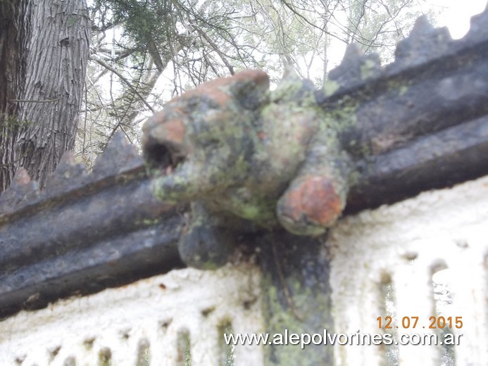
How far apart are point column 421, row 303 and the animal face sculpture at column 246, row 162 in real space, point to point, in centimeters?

19.8 centimeters

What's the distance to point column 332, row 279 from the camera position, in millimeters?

795 millimeters

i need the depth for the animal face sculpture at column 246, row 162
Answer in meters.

0.740 meters

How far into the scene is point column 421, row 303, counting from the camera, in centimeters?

76.5 centimeters

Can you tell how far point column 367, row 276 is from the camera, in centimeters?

79.3 centimeters

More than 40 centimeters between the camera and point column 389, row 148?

yes

